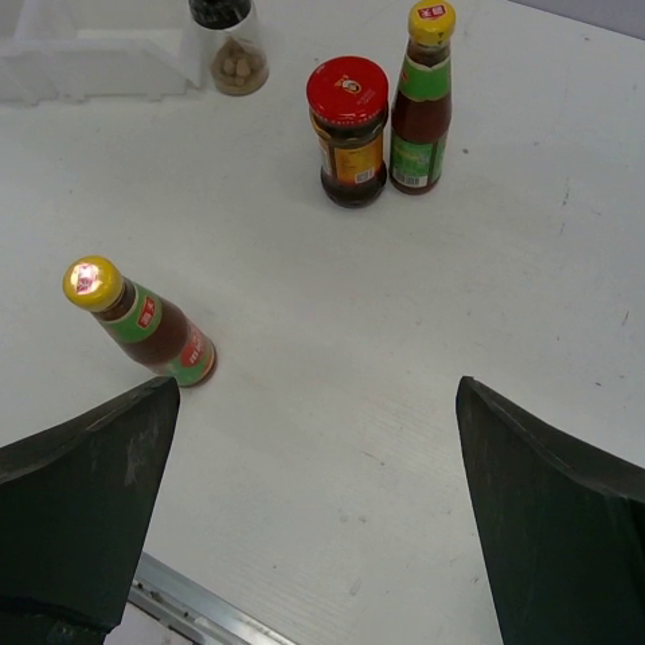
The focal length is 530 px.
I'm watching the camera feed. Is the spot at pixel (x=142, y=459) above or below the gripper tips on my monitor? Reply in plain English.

The spot at pixel (x=142, y=459) appears below the gripper tips in the image.

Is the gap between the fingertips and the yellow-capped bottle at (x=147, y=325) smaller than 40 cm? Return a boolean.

True

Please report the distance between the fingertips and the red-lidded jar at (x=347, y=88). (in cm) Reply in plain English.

About 33.9 cm from the red-lidded jar at (x=347, y=88).

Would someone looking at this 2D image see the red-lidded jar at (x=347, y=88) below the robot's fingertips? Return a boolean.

False.

